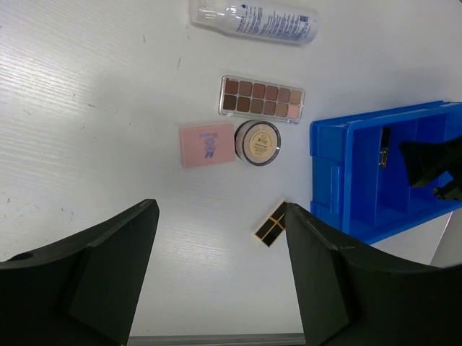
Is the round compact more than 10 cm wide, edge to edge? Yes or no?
No
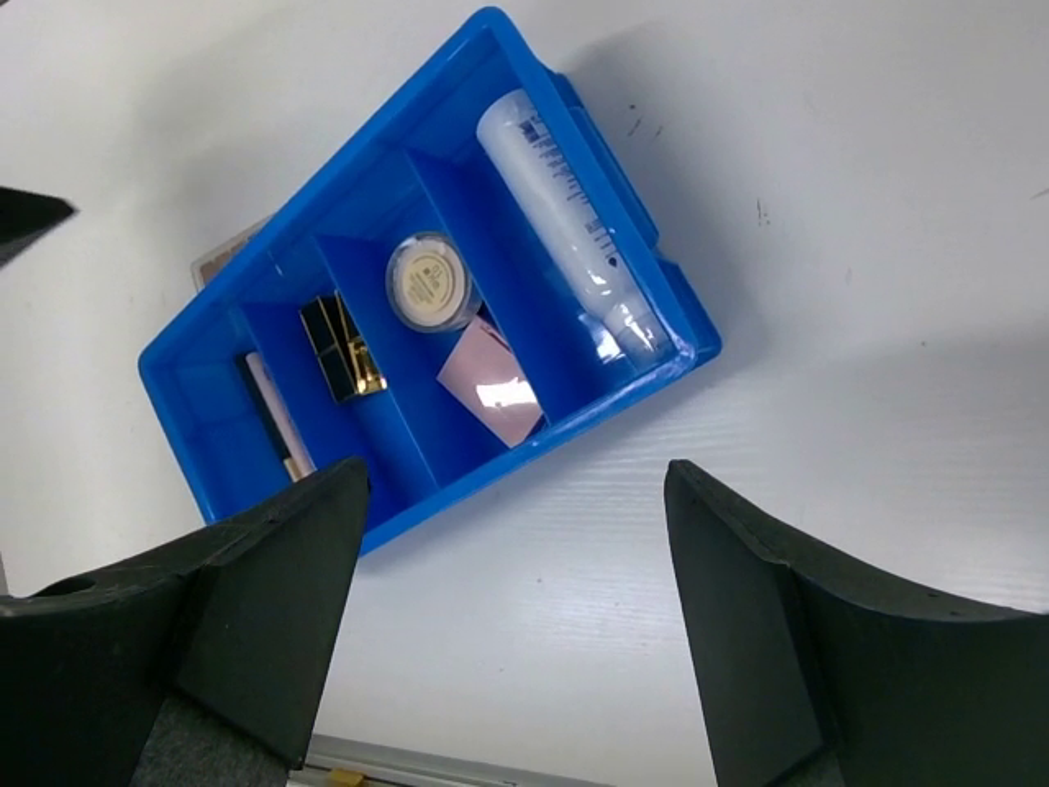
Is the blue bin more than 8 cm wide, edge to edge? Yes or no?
Yes
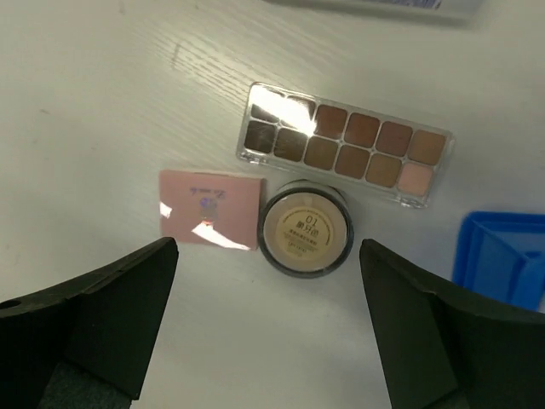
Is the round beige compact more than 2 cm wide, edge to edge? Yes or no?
Yes
